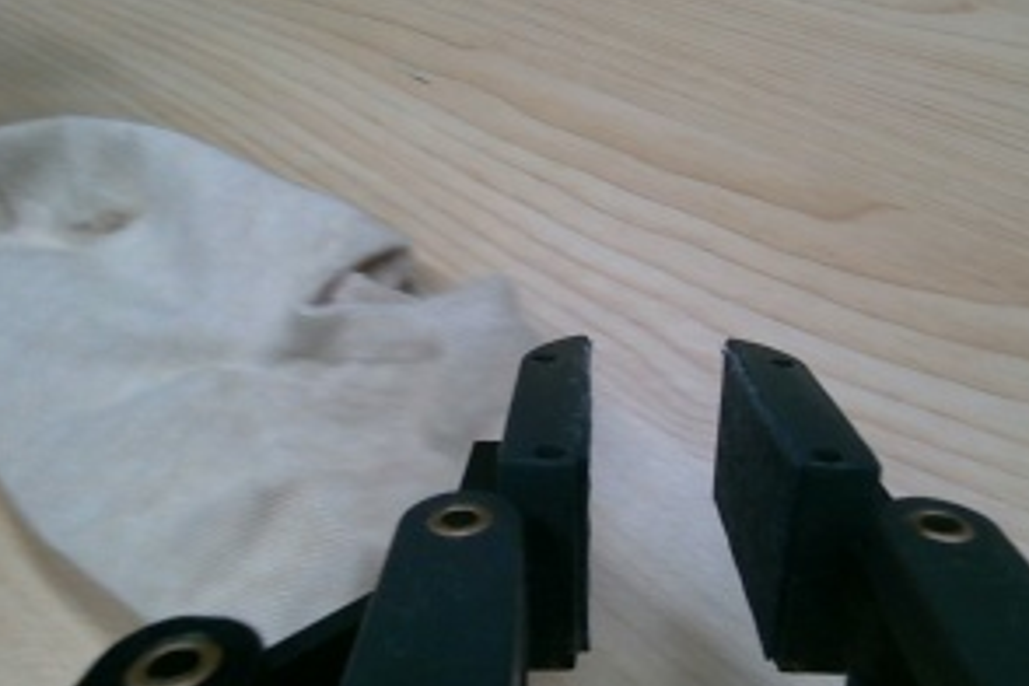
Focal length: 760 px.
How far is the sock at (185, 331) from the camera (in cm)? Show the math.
Real size: about 8.7 cm
Edge pixels: (75, 564), (262, 172)
Apparent size = sqrt((262 - 75)^2 + (564 - 172)^2) = 434 px
Depth = focal length * real size / apparent size = 760 * 8.7 / 434 = 15.2 cm
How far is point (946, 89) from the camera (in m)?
0.207
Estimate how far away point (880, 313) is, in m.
0.163
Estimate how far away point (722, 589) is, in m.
0.130
